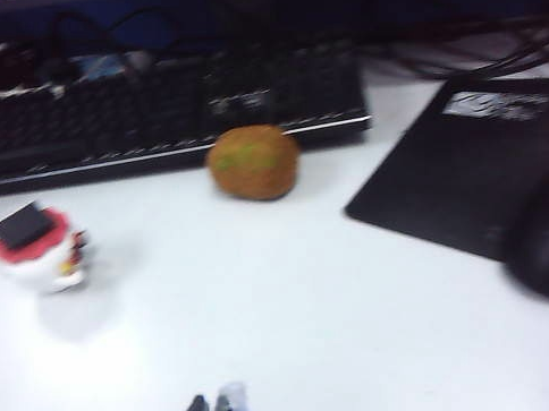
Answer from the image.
Depth check: which is nearer the camera, point [290, 364] or point [296, 46]?
point [290, 364]
Compare the depth of point [48, 319] and point [136, 384]; which is closer to the camera?
point [136, 384]
Does point [176, 266] sit beyond the 20 centimetres mark from the camera? (Y/N)
Y.
Depth to point [267, 316], please. Give it in centimeters.
31.7
How much distance separates the camera from point [265, 161] (centimeters)?
37.6
